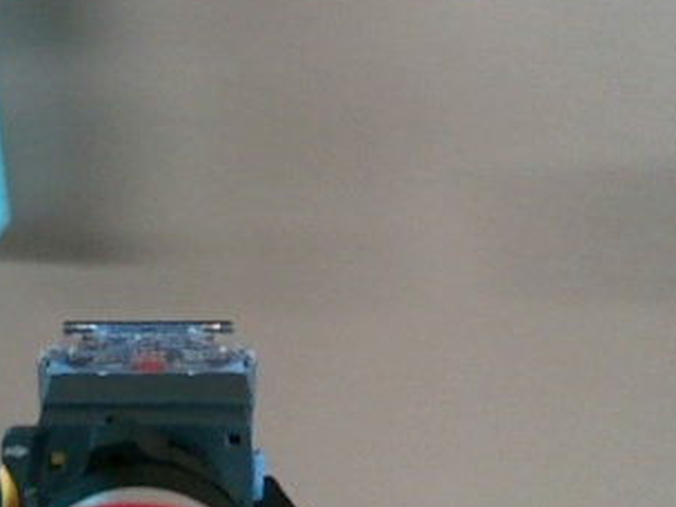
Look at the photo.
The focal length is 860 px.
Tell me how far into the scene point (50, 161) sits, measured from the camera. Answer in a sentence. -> The depth of point (50, 161) is 30.9cm.
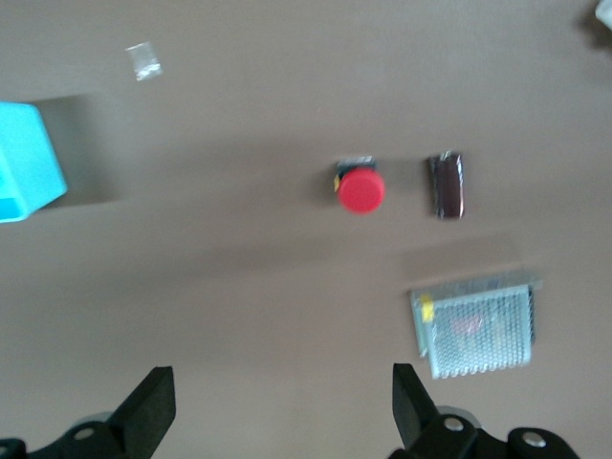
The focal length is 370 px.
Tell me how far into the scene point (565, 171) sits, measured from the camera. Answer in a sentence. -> The depth of point (565, 171) is 37.2cm.
